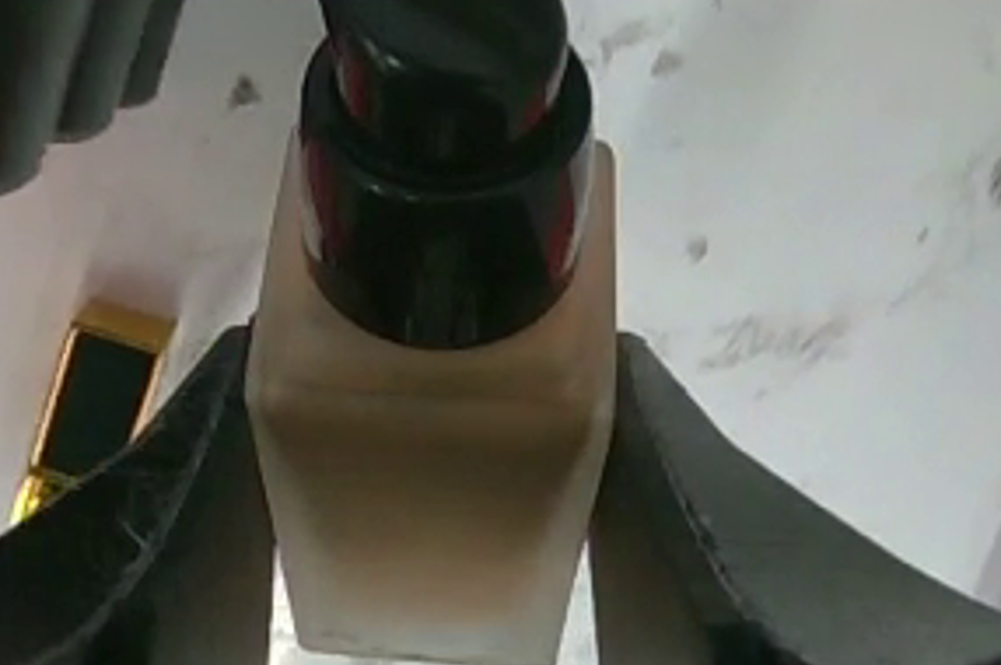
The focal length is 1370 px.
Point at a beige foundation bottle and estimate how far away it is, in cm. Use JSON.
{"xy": [435, 337], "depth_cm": 11.4}
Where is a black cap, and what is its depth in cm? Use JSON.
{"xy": [449, 99], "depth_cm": 9.4}
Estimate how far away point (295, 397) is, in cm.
11.5
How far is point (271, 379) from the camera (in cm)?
11.6
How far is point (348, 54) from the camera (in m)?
0.094
